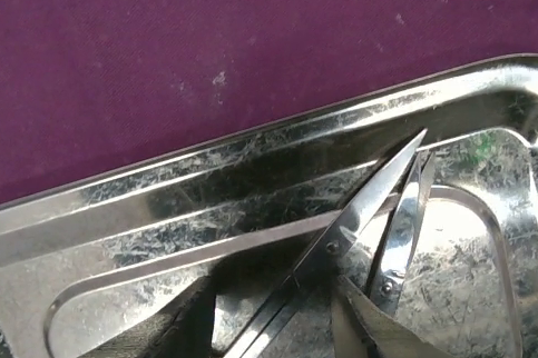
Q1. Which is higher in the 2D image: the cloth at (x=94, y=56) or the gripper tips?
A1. the cloth at (x=94, y=56)

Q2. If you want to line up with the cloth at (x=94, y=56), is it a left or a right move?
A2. left

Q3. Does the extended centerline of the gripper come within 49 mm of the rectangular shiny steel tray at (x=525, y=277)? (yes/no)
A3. no

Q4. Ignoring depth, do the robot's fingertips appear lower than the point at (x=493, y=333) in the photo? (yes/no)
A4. no

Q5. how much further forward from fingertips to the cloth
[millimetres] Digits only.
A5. 46

